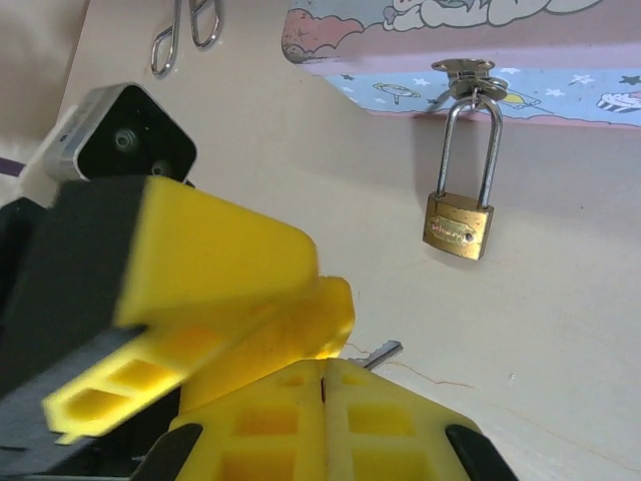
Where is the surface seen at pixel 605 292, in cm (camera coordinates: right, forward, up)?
(11.9, 16.2, -2.1)

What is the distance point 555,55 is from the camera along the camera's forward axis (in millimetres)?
120

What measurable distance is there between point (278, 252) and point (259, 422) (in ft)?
0.108

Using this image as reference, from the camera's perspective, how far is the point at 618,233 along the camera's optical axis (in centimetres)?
16.2

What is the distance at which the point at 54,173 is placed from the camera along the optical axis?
0.133 meters

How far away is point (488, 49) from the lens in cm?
12.9

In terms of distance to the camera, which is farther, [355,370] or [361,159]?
[361,159]

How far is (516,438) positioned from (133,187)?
0.187m

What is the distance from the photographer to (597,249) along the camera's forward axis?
0.542ft

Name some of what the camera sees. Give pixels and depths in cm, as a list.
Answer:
- silvery key [382,351]: 21.6 cm
- pale-blue cartoon tin [521,85]: 15.0 cm
- brass padlock [459,224]: 18.2 cm

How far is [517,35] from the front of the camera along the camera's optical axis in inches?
4.85

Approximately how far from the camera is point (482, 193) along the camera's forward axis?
17.3cm

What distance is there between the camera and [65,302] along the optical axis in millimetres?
72

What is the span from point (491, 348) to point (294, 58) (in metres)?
0.163

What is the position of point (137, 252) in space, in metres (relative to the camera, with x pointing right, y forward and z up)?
(-0.033, 0.071, -0.002)

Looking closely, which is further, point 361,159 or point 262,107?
point 262,107

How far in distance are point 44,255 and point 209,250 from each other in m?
0.038
